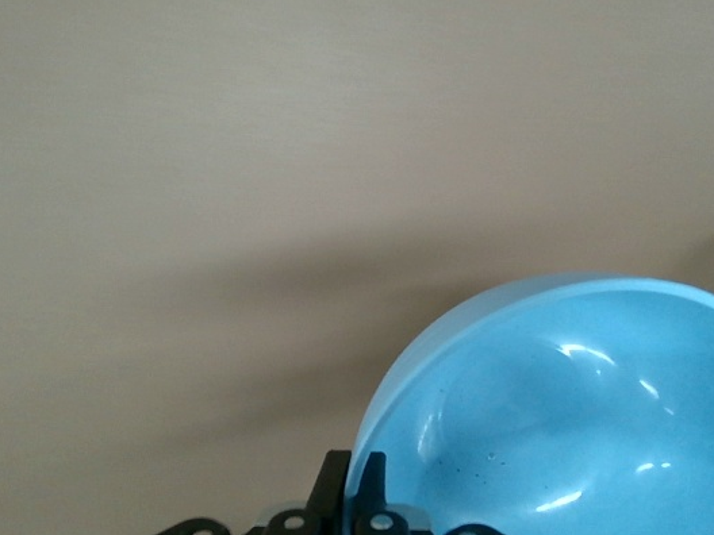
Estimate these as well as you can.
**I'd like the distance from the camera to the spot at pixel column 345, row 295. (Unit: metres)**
Approx. 0.301 m.

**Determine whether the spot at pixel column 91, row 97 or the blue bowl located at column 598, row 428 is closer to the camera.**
The blue bowl located at column 598, row 428.

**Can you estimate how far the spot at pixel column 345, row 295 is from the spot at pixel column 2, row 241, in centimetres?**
Approx. 18.1 cm.

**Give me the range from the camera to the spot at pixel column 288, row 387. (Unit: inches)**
Approx. 12.1 in.

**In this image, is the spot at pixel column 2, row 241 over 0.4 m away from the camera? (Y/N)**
N.

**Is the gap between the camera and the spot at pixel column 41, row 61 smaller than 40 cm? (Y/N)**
Y.

